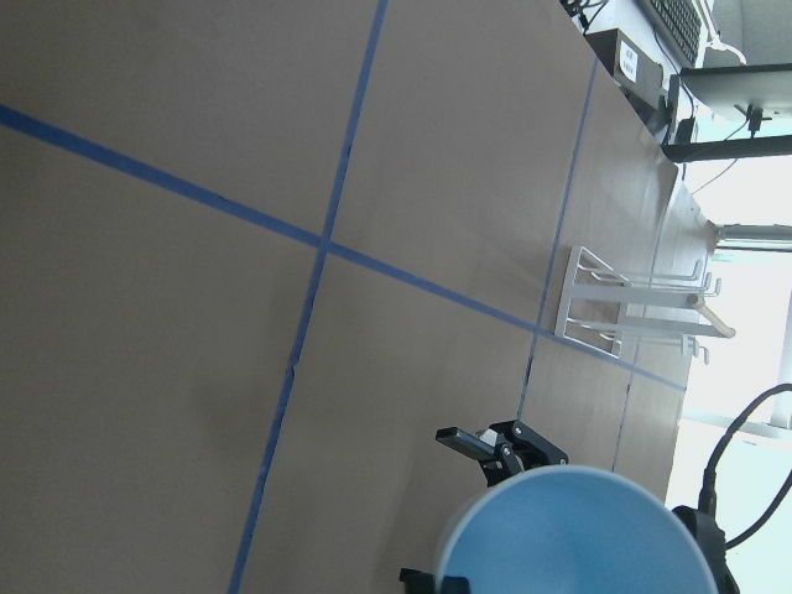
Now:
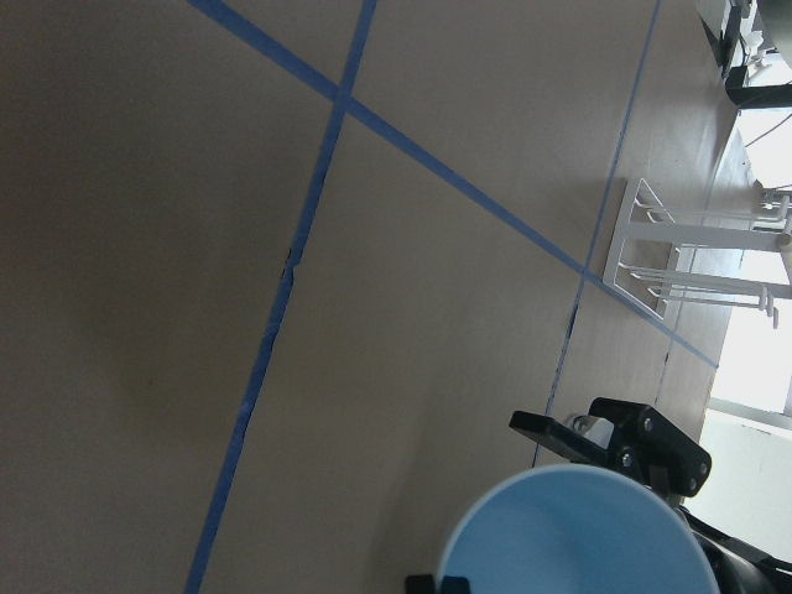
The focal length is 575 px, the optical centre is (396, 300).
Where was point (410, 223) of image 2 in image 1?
[380, 319]
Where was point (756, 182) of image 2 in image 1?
[708, 222]
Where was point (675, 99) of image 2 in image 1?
[611, 173]
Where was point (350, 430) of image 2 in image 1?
[342, 479]
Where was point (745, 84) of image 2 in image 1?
[692, 138]
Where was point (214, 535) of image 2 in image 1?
[245, 564]
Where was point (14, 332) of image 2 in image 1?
[116, 437]
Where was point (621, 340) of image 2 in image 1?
[579, 381]
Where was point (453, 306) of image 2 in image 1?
[420, 375]
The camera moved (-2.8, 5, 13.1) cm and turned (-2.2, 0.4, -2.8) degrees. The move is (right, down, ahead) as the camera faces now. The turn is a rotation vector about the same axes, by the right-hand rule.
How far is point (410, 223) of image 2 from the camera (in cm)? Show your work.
Match in image 1: (380, 319)
Lens distortion: small
With the camera's turn undone = (380, 319) rotated by (2.2, -0.4, 2.8) degrees = (376, 296)
Disparity in y = 296 - 223 = 73 px
Pixels from centre = 296 - 300 = -4 px
Depth = (focal length × move down - pixels from centre × move ahead) / disparity = (575 × 5 - (-4) × 13.1) / 73 = (2875 - (-52.4)) / 73 = 2927.4 / 73 = 40.1 cm
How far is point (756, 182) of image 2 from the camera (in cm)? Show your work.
Match in image 1: (708, 222)
Lens distortion: small
With the camera's turn undone = (708, 222) rotated by (2.2, -0.4, 2.8) degrees = (708, 215)
Disparity in x = 708 - 756 = -48 px
Pixels from centre = 708 - 396 = 312 px
Depth = (focal length × move right - pixels from centre × move ahead) / disparity = (575 × (-2.8) - 312 × 13.1) / (-48) = (-1610 - 4087.2) / (-48) = -5697.2 / (-48) = 118.7 cm
